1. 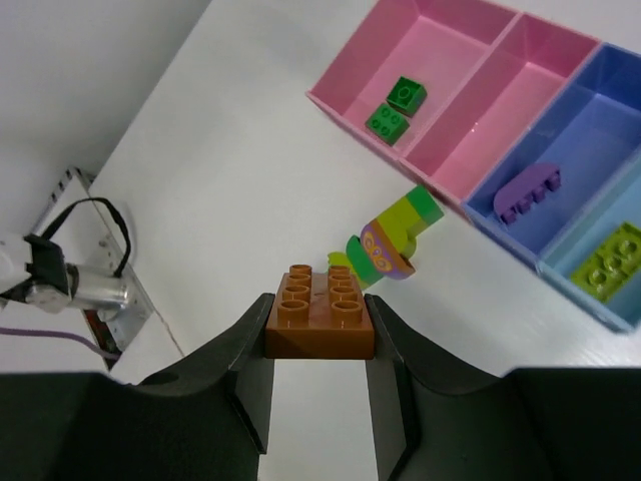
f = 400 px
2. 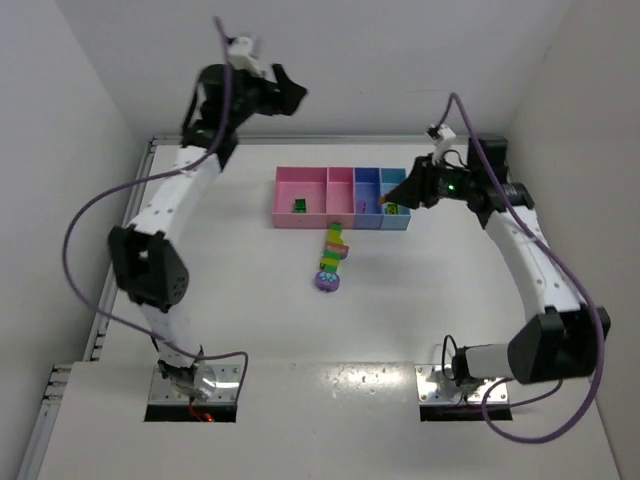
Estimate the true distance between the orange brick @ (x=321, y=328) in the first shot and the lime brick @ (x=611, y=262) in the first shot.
12.0 in
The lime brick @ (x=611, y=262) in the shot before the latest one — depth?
12.3 in
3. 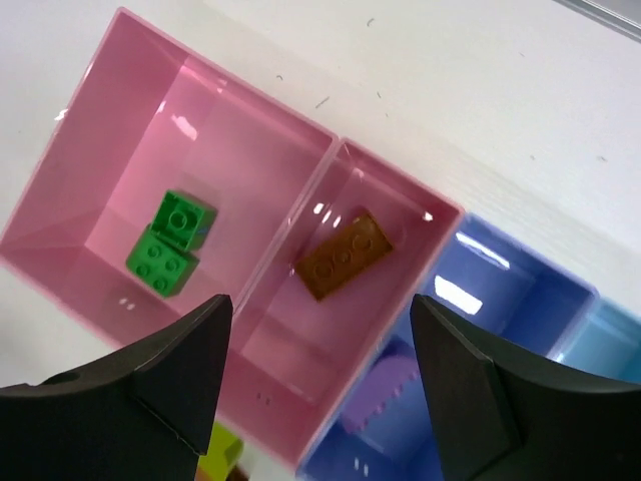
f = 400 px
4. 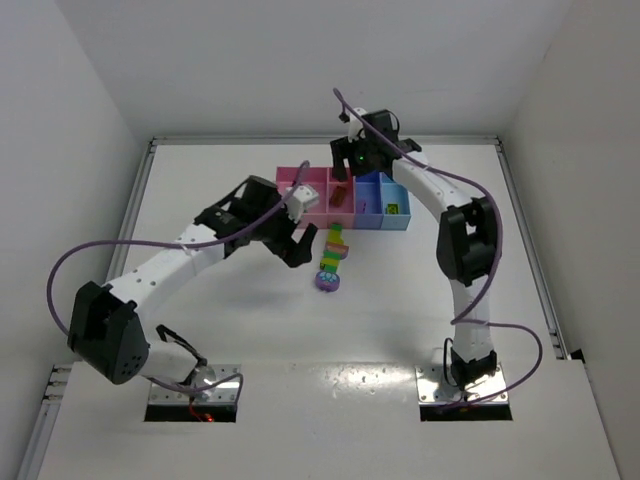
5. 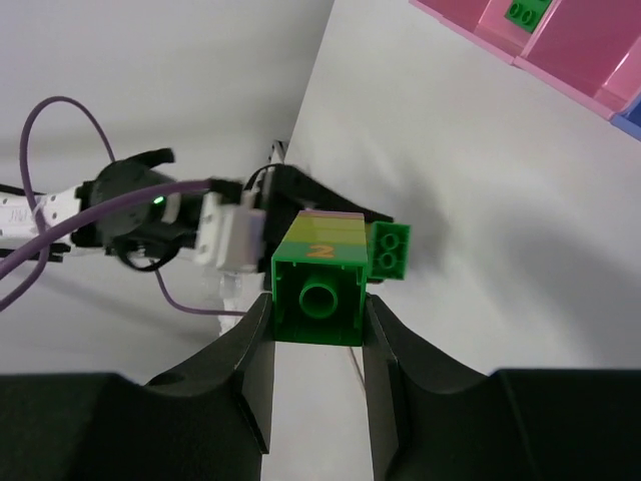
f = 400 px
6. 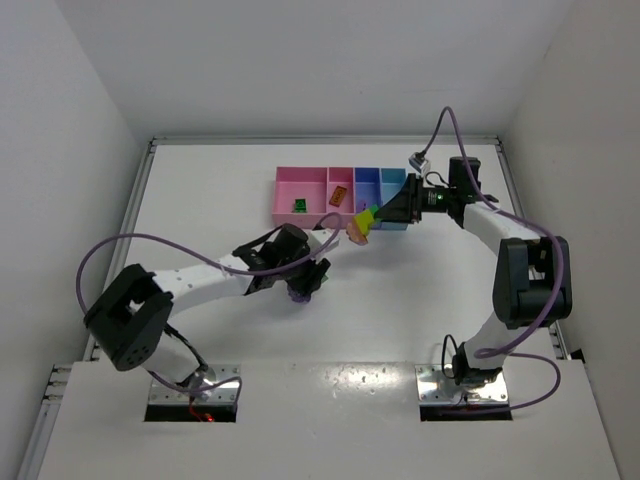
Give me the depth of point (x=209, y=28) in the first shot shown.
26.7 in
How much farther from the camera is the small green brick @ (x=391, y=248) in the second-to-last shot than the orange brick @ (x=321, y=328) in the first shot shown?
8.3 in
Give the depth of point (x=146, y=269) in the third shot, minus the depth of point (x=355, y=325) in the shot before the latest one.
5.3 in
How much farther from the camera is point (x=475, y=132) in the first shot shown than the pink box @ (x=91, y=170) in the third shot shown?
5.5 in
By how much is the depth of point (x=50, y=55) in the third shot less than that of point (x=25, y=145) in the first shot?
17.1 in
